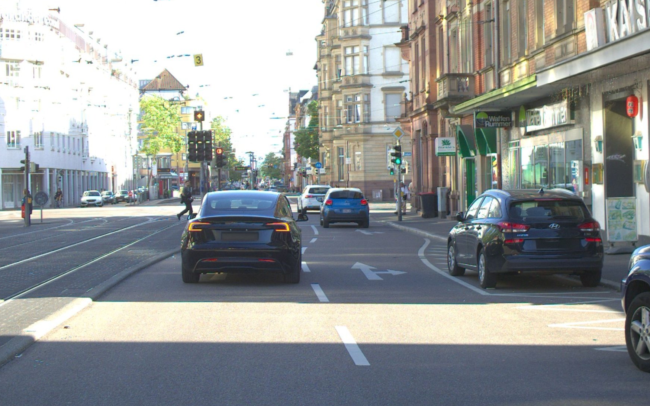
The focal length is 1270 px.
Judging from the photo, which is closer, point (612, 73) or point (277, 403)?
point (277, 403)

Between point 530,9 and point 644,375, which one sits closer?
point 644,375

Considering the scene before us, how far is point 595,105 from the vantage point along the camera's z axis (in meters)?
29.6

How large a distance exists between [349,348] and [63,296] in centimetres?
614

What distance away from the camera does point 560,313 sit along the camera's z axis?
15.8 meters

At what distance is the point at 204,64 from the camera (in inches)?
1605

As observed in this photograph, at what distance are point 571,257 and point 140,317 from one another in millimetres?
6647

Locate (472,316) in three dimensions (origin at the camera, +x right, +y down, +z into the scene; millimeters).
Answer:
(1786, 1360, 15433)

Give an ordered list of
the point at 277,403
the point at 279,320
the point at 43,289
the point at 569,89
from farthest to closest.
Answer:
the point at 569,89 > the point at 43,289 > the point at 279,320 > the point at 277,403

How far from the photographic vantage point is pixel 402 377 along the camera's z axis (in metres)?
10.4

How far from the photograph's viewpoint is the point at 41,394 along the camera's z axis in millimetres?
9481

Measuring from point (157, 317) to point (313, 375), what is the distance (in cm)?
478

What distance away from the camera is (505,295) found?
1814cm

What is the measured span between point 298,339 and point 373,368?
6.60 feet

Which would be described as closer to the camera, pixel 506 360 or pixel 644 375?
pixel 644 375

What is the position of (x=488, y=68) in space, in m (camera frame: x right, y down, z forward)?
(5.74, -4.70, 44.90)

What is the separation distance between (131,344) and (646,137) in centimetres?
1573

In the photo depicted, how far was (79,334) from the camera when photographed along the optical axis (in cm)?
1311

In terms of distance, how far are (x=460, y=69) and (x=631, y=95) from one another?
25304 millimetres

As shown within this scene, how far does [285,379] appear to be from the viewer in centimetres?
1025

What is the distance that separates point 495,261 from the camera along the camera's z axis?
19093 mm

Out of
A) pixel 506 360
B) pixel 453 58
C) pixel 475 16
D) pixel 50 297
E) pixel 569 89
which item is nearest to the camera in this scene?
pixel 506 360

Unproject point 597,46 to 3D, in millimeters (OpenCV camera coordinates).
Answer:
(6277, -3592, 29396)
